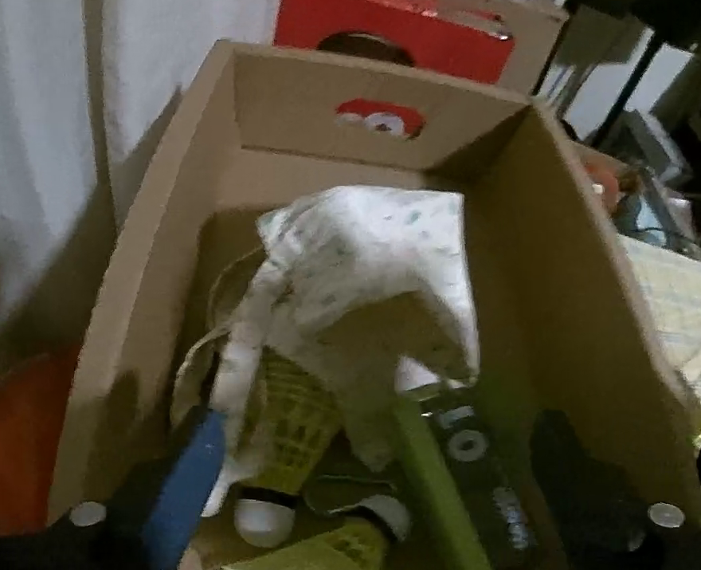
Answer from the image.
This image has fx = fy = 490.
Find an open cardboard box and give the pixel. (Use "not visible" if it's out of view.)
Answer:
(580, 250)
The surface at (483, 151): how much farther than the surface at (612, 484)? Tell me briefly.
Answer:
About 27.9 cm further away.
